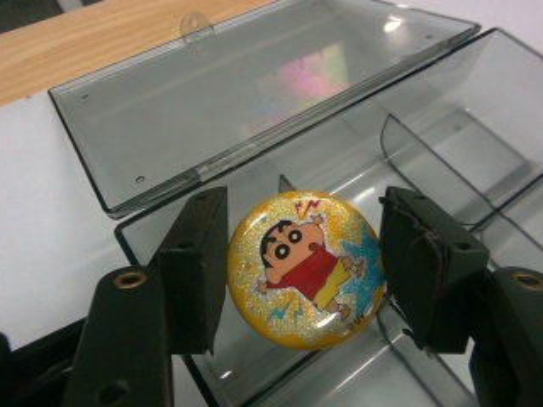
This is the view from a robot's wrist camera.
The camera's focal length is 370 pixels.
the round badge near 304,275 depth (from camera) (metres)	0.088
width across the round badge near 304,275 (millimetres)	37
